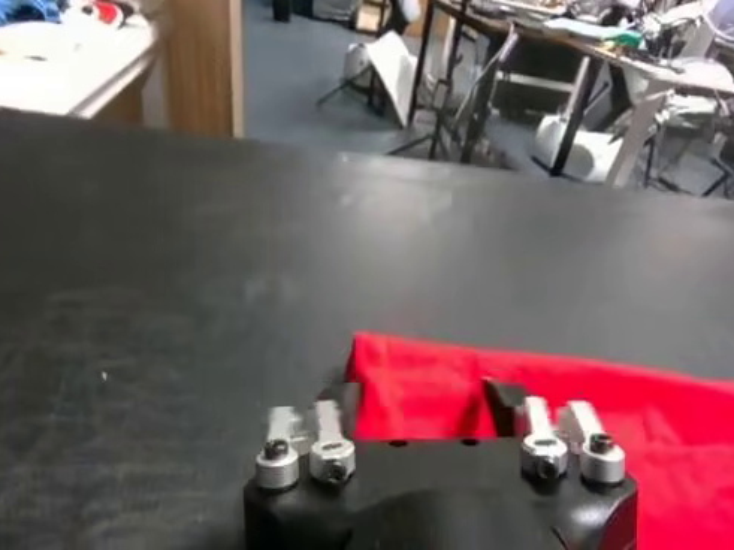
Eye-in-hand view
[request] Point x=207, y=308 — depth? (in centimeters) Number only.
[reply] 27
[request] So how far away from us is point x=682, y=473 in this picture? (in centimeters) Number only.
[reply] 20
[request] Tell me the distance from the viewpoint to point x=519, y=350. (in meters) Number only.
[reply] 0.28
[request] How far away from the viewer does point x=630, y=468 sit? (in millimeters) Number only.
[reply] 197
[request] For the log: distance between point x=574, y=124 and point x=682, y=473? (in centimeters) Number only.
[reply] 230
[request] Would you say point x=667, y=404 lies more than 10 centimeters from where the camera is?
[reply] yes
